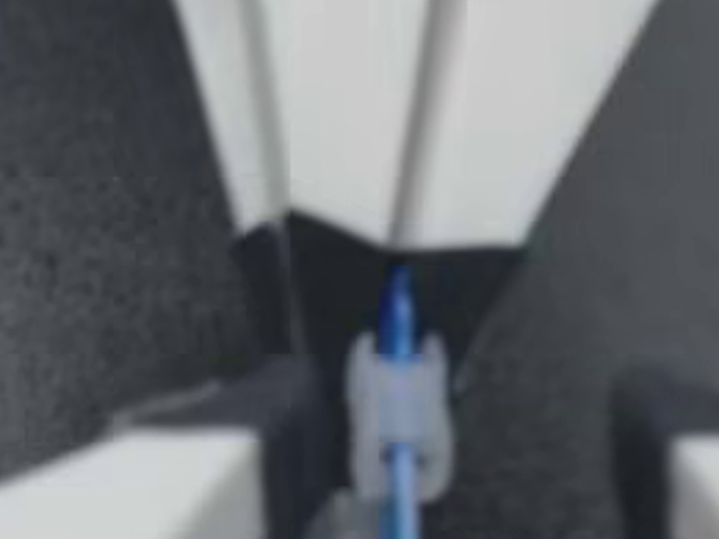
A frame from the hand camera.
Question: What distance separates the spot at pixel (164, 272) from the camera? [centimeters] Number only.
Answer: 35.5

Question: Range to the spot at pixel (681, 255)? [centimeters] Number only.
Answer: 38.0

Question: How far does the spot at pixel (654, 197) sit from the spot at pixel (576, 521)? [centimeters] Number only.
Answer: 8.1

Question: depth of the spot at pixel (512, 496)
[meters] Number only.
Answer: 0.346

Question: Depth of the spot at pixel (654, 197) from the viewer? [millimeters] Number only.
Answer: 387

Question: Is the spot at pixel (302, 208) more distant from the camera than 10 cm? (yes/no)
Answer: Yes

